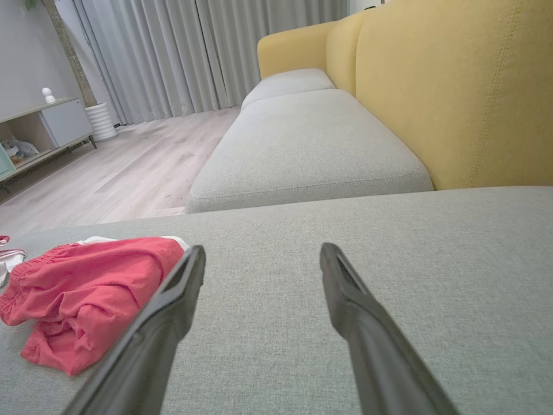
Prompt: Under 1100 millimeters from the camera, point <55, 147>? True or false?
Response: false

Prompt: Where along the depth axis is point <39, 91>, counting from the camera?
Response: Approximately 2576 millimeters.

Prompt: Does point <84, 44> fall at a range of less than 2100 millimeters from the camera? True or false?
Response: false

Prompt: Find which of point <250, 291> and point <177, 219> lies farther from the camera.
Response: That would be point <177, 219>.

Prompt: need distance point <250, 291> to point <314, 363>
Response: Around 101 millimeters.

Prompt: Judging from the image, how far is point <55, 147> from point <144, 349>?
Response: Close to 3002 millimeters.

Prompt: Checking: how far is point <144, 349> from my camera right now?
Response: It's about 62 millimeters away.

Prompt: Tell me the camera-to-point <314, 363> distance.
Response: 219 millimeters.

